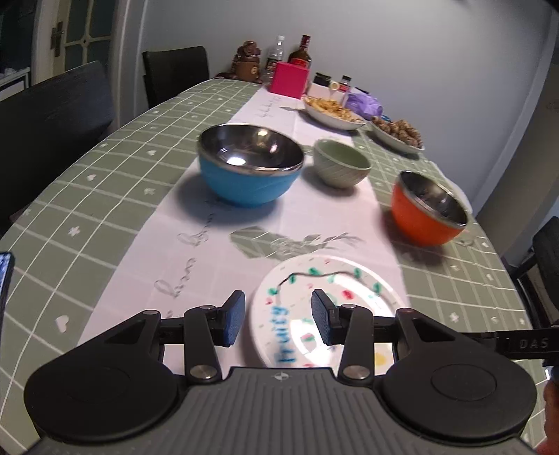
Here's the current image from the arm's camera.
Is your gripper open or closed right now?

My gripper is open.

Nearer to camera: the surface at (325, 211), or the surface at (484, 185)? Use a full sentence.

Measured from the camera, the closer of the surface at (325, 211) and the surface at (484, 185) is the surface at (325, 211).

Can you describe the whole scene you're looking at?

I'm looking along a table covered with a green and pale pink patterned cloth, with dark chairs beside it and a grey wall behind. A patterned oval plate sits near my black gripper, and blue, green and orange bowls stand beyond it. At the far end there are bottles, a pink box and dishes of what look like snacks.

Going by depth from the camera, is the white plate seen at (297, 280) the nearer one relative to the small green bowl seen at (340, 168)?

Yes.

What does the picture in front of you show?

It shows a dining table with a patterned cloth, several colourful bowls, a decorated plate, and some bottles and snacks at the far end, with a black gripper in the foreground.

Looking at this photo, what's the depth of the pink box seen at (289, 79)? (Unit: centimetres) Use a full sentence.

The camera is separated from the pink box seen at (289, 79) by 80.1 centimetres.

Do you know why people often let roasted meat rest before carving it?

Resting helps the meat hold on to more of its juices when it is cut.

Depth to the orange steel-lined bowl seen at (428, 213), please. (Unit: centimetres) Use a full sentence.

The orange steel-lined bowl seen at (428, 213) appears at a camera distance of 28.9 centimetres.

